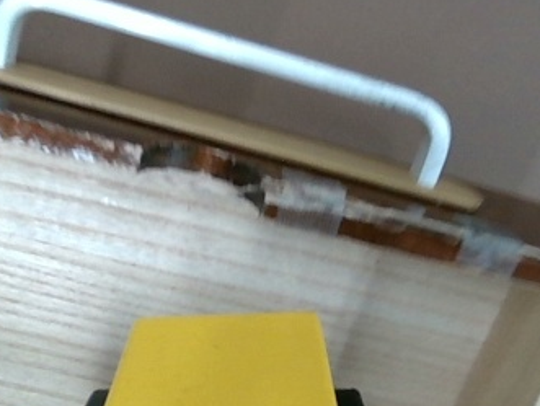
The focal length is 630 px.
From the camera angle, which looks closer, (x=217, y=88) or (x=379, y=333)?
(x=379, y=333)

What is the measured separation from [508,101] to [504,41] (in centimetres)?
3.6

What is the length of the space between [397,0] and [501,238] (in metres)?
0.18

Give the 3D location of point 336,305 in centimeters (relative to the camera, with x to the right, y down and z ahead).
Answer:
(3.0, 4.6, 28.7)

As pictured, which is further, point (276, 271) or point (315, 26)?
point (315, 26)

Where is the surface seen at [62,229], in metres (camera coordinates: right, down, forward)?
(-0.087, 0.011, 0.267)

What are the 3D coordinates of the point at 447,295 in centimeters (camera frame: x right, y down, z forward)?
(8.1, 4.2, 28.8)

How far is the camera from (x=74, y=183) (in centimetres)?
26.0

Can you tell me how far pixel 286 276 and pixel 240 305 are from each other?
25mm

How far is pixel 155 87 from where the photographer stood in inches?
14.16

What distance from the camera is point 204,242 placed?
10.73 inches

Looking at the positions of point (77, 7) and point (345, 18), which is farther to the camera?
point (345, 18)

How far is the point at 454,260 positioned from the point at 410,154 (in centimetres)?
18.6

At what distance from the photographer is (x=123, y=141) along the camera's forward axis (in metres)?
0.19

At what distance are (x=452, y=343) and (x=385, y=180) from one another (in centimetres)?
11.3

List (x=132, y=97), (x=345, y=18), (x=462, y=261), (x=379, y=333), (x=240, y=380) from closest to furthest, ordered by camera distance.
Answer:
(x=240, y=380) < (x=462, y=261) < (x=132, y=97) < (x=379, y=333) < (x=345, y=18)

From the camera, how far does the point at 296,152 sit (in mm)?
221

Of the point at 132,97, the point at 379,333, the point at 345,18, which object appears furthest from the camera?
the point at 345,18

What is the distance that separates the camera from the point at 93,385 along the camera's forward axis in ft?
0.97

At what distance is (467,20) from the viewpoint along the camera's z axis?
0.35 m

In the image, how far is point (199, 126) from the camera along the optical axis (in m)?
0.22

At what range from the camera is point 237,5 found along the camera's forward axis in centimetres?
34.2

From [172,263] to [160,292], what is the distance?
0.01 m
